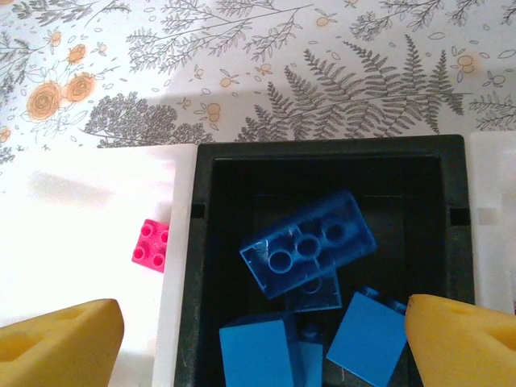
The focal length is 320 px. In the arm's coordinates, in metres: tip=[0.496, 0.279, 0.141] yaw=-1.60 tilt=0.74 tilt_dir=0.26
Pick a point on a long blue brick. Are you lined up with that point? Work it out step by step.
Long blue brick: at (308, 248)
Spot straight below the gripper: (305, 295)
Error right in the image ≈ 0.005 m
Error up in the image ≈ 0.024 m
Image right, in the arm's axes = (cos(yaw), sin(yaw)) = (cos(-1.60), sin(-1.60)) = (-0.029, -1.000)
Image up, in the arm's axes = (-sin(yaw), cos(yaw)) = (1.000, -0.029)
Move = error right × image right + error up × image up = 0.005 × (-0.029, -1.000) + 0.024 × (1.000, -0.029) = (0.024, -0.006) m
Target = tip + move = (0.496, 0.279) + (0.024, -0.006) = (0.520, 0.273) m
Length of the move = √(0.024² + (-0.006)²) = 0.025 m
Lined up (within 0.02 m)? 0.025 ≥ 0.02, so no
